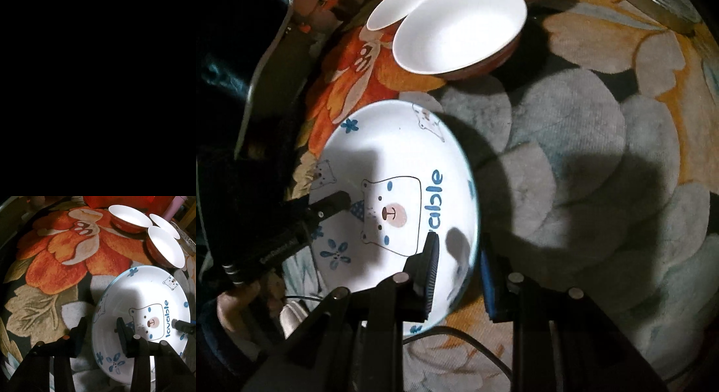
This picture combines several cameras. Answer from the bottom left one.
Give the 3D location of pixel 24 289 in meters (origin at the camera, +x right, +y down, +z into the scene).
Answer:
(-0.134, -0.010, 0.131)

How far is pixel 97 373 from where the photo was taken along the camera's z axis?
0.357 ft

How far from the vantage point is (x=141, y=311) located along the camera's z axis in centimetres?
13.2

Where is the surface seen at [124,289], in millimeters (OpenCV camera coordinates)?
(37, -7, 127)

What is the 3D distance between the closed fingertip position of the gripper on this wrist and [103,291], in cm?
4.4

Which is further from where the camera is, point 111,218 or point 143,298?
point 111,218

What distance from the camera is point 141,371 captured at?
0.124 ft

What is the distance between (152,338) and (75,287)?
0.153 m

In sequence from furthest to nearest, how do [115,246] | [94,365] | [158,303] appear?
1. [115,246]
2. [158,303]
3. [94,365]

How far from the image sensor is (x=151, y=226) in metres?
0.134

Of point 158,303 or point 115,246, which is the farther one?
point 115,246

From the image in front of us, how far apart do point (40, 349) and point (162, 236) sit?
0.947 ft

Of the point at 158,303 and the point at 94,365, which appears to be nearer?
the point at 94,365

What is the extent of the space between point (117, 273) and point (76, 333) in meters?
0.115

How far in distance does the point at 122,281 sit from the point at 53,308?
0.108 m

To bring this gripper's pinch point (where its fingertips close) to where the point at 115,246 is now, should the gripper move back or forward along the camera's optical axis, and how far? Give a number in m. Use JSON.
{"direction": "forward", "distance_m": 0.039}

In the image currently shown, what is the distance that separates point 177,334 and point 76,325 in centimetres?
18.9

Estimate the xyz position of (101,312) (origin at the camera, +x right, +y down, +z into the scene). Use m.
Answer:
(0.005, 0.022, 0.110)

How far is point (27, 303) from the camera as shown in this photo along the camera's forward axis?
0.126m

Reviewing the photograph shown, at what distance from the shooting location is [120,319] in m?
0.107

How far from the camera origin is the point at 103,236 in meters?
0.173

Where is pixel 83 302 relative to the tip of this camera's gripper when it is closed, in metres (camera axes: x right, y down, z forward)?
(-0.028, -0.026, 0.007)

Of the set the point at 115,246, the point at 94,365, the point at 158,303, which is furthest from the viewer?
the point at 115,246

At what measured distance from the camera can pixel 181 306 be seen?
0.122 metres

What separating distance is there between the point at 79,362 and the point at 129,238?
10.37 inches

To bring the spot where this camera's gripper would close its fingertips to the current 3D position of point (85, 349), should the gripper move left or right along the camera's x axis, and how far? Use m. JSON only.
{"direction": "left", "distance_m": 0.026}

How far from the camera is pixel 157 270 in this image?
0.120m
